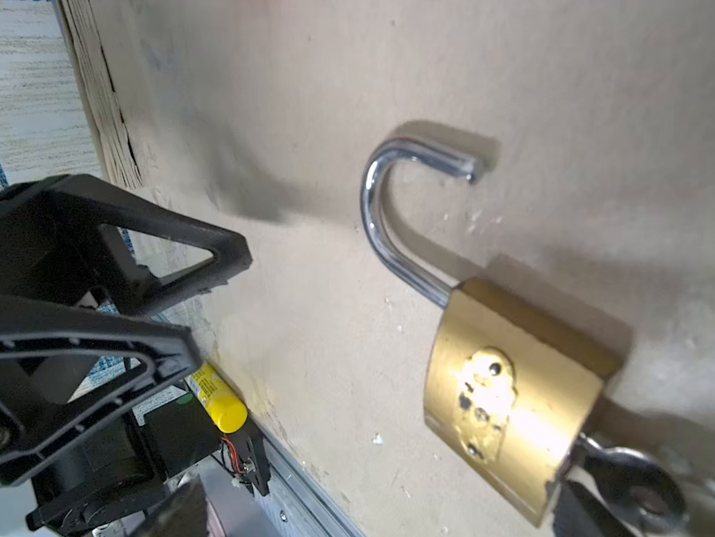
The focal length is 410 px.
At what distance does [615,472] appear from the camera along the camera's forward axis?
0.301 feet

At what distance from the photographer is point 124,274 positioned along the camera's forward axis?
187 mm

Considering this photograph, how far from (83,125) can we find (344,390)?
0.582 metres

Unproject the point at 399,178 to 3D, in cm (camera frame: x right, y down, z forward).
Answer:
(1.3, -2.5, 12.2)

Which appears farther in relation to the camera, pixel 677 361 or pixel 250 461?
pixel 250 461

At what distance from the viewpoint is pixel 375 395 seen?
17.5 cm

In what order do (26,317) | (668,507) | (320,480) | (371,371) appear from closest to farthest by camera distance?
1. (668,507)
2. (26,317)
3. (371,371)
4. (320,480)

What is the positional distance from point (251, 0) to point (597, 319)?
0.152 m

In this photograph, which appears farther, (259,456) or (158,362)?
(259,456)

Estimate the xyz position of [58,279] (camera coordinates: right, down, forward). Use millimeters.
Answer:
(-122, 4, 178)

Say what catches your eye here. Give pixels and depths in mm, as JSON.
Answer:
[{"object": "brass padlock", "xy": [513, 394], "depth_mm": 88}]

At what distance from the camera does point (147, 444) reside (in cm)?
38.6

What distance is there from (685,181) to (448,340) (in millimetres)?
55

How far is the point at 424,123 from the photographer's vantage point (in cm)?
10.8

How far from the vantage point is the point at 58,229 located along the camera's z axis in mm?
177

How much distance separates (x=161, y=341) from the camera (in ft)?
0.423

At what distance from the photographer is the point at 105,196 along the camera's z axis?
172 millimetres

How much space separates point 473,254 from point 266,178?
0.114 m
